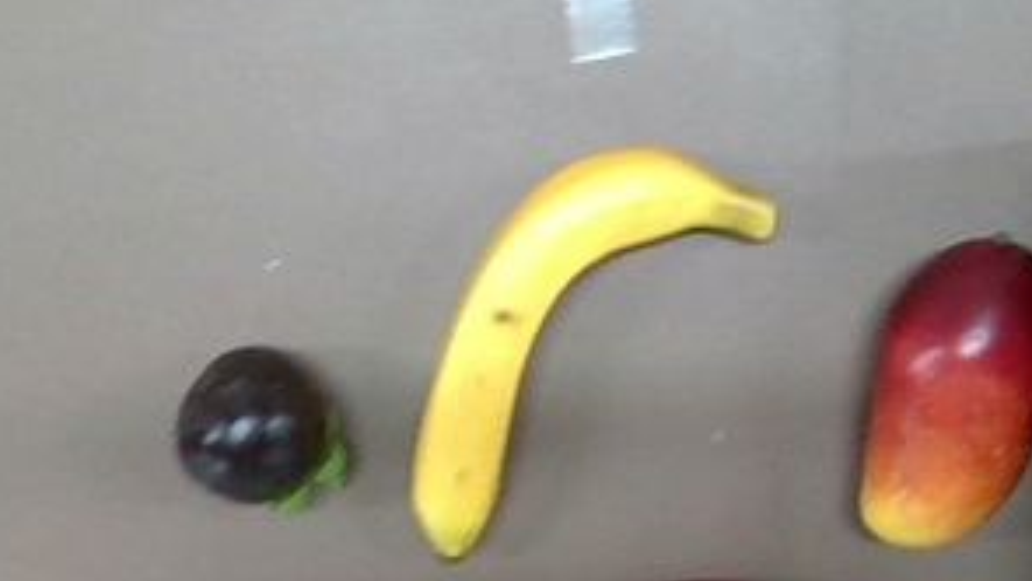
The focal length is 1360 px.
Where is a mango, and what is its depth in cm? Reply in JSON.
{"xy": [956, 393], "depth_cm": 48.9}
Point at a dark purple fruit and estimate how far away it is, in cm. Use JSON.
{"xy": [257, 428], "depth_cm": 51.6}
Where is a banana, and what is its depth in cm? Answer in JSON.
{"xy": [529, 320], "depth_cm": 51.6}
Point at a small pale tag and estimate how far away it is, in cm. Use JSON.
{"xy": [599, 12], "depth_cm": 52.4}
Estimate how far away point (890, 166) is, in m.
0.528
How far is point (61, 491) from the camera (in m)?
0.583
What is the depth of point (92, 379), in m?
0.572
